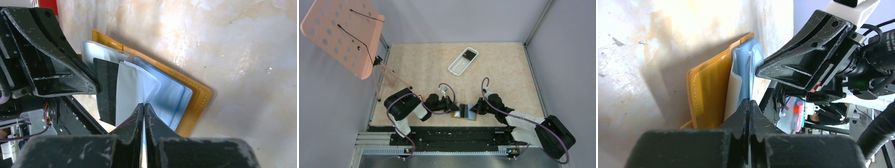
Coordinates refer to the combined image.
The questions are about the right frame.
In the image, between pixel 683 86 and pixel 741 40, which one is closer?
pixel 683 86

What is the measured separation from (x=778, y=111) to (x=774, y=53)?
0.242m

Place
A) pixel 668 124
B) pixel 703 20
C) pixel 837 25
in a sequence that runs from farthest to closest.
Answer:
pixel 837 25, pixel 703 20, pixel 668 124

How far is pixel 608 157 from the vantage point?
0.077m

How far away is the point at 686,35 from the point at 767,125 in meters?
0.090

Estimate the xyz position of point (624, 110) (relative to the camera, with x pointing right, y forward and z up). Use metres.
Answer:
(-0.068, 0.081, -0.015)

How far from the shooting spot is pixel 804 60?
0.204 meters

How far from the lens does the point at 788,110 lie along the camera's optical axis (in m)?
0.634

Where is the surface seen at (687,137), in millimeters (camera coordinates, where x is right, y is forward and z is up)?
(-13, 33, -12)

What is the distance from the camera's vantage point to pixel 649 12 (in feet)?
0.292

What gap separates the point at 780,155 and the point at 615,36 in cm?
9.4

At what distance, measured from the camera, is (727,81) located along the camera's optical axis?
0.149 metres

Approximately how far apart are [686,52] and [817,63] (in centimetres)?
16.5

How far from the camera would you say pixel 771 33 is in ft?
1.062

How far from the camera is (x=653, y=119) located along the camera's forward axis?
0.097 m

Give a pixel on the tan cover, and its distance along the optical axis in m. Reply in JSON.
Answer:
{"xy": [707, 95], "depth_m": 0.123}

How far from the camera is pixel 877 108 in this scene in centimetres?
39.2

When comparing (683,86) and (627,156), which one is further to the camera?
(683,86)
